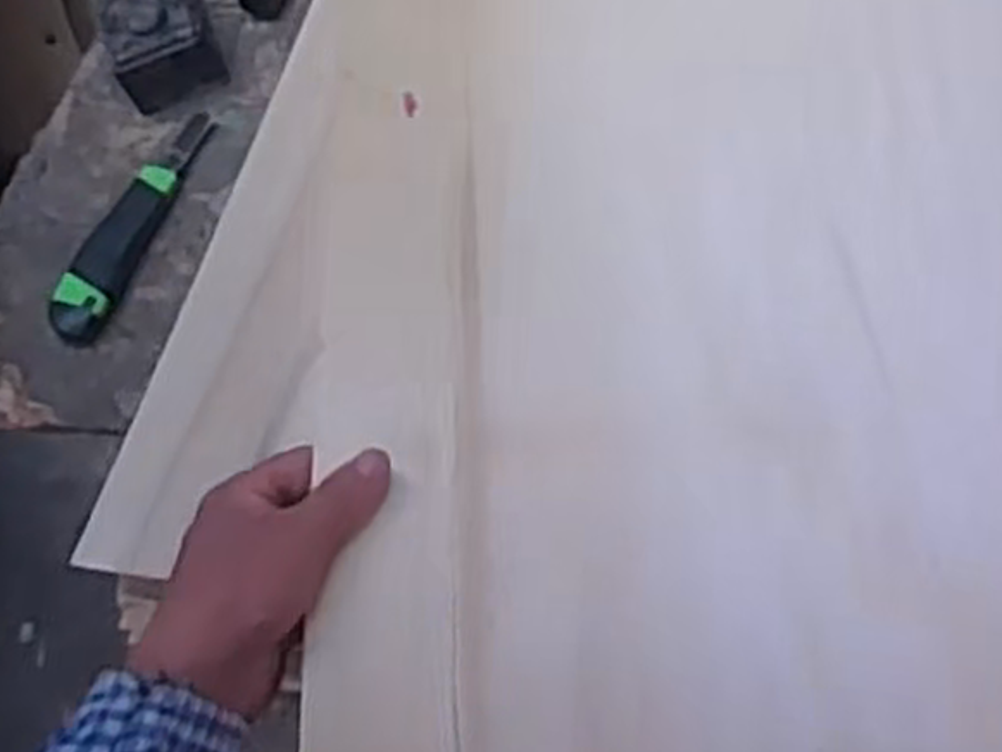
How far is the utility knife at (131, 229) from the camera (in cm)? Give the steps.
Edge pixels: (202, 112), (60, 342)
True size parallel to the image plane ≈ 19.6 cm
Size in pixels = √((202 − 60)² + (342 − 112)²) = 270 px
Focal length ≈ 1260 px
Depth = focal length × true size ÷ size in pixels = 1260 × 19.6 ÷ 270 = 91.5 cm
